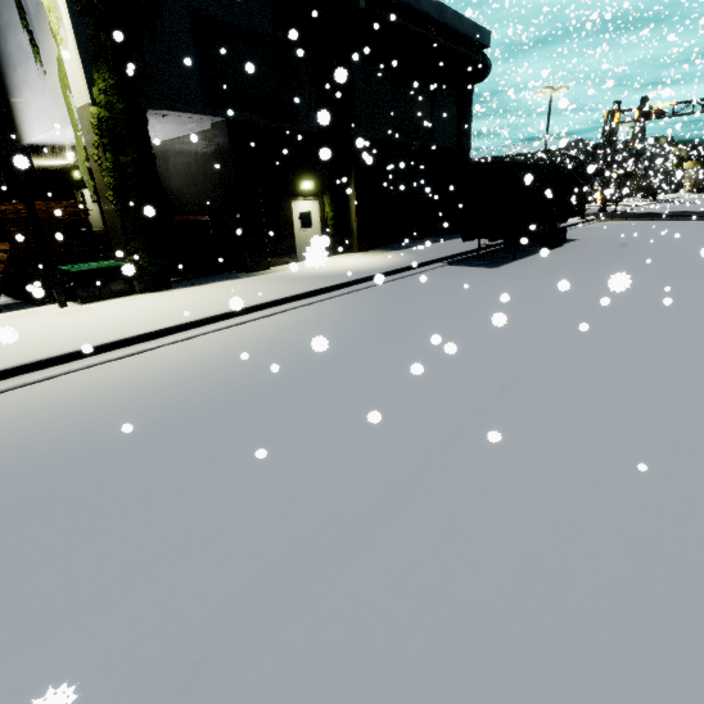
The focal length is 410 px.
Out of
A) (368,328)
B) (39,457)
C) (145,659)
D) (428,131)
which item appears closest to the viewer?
(145,659)

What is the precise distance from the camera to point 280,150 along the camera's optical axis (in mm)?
15889

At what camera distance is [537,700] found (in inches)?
84.8

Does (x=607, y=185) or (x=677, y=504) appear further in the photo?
(x=607, y=185)

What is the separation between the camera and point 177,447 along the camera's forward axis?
15.9 ft

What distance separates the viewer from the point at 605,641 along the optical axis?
95.2 inches

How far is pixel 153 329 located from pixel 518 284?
9.99m

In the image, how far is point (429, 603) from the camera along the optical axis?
2.74 meters

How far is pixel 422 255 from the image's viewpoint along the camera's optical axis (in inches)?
699

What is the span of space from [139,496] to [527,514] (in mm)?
3633

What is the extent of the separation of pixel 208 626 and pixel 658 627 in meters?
2.90

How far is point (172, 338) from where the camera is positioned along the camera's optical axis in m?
8.77

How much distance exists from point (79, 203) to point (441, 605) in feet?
47.1

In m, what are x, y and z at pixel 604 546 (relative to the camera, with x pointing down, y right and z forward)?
(1.52, 1.96, 3.08)

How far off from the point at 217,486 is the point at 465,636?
2.64m

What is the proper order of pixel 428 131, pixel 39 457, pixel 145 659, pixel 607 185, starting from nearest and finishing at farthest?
1. pixel 145 659
2. pixel 39 457
3. pixel 428 131
4. pixel 607 185

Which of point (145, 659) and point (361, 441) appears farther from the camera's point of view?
point (361, 441)

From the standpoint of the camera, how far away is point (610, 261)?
50.5 ft

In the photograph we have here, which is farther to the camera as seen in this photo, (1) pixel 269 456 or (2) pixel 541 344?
(2) pixel 541 344

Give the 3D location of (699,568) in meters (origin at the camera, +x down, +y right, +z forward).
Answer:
(1.57, 2.52, 2.84)

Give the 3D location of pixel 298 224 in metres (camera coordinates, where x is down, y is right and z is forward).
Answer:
(-5.24, -2.18, 17.21)

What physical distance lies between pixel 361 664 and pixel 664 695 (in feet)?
5.51

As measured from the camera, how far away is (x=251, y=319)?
9.98 m
